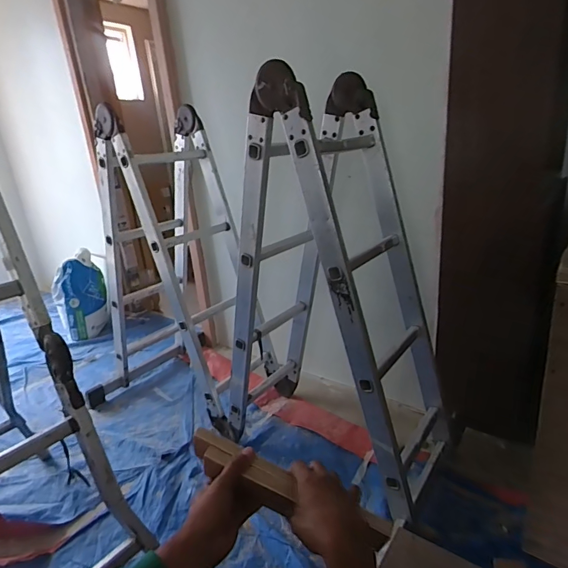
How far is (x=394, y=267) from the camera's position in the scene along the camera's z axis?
1127 mm

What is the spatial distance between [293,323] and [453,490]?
2.321 feet

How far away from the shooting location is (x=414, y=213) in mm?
1244

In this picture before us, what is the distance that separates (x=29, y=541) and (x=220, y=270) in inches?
45.68

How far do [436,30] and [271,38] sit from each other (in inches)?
27.52

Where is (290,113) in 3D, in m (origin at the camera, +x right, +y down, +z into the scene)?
(0.013, -0.357, 0.827)

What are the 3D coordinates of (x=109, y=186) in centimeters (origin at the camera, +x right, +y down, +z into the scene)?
(-59.3, -33.2, 134.2)

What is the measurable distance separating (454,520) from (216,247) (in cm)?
135.4

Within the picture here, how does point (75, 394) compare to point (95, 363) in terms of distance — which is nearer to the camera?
point (75, 394)

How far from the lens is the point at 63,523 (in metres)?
1.152

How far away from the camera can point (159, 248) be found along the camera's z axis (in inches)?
50.38

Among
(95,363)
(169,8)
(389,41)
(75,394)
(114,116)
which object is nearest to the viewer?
(75,394)

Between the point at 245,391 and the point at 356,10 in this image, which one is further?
the point at 356,10

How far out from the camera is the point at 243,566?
966 mm

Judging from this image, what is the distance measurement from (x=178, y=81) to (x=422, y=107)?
44.32 inches

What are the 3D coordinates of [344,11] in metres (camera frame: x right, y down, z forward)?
(0.221, -0.999, 1.452)

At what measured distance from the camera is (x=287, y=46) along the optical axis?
5.276 ft

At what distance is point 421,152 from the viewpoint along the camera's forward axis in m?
1.235

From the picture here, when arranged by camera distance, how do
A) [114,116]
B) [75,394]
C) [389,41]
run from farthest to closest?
[389,41] > [114,116] > [75,394]

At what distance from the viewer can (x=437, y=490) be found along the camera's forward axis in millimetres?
1042

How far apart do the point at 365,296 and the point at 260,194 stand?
1.462 ft

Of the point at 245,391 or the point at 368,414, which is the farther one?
the point at 245,391

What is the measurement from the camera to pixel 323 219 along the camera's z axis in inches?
33.87
